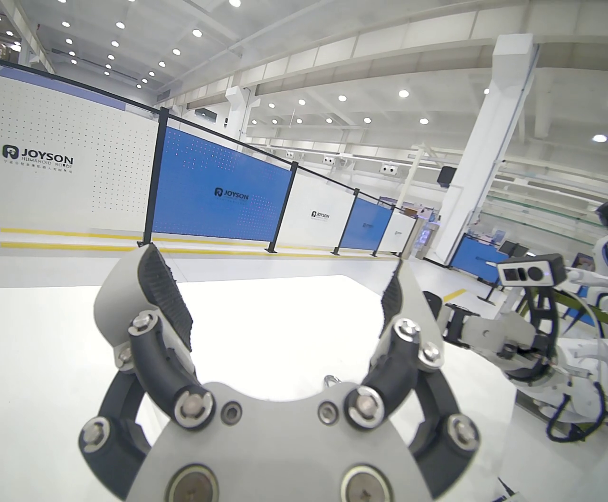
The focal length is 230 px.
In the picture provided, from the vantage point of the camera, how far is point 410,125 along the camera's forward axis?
6.180 metres

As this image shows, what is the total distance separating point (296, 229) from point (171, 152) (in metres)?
1.785

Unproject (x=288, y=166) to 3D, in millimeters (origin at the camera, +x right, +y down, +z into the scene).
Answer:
(16, -2683, 6940)

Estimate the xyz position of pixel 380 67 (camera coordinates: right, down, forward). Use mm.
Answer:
(2206, -4426, 5151)

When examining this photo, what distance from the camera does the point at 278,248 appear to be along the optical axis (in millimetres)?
3150

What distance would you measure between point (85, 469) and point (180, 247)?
2.170 metres

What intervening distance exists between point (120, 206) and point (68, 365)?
1.967 m

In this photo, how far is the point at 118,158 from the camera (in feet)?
5.456

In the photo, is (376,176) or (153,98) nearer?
(376,176)

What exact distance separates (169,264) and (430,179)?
6.825 meters

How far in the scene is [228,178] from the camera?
2269mm

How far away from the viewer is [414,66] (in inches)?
187.12

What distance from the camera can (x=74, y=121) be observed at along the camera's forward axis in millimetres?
1422

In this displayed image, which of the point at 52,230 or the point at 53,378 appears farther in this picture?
the point at 52,230

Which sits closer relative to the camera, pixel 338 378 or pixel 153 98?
pixel 338 378

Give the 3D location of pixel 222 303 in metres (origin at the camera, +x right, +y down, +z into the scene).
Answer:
(-0.144, 0.109, 0.494)

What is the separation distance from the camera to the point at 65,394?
22.4 cm

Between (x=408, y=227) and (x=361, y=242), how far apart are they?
170.7 centimetres

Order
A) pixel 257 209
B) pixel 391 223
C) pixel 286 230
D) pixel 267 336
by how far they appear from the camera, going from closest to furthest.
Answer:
pixel 267 336 < pixel 257 209 < pixel 286 230 < pixel 391 223

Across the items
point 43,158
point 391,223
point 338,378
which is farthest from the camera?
point 391,223

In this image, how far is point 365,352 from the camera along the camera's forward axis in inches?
18.68

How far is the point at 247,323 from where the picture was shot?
1.485 feet

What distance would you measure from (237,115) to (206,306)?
8.416 metres
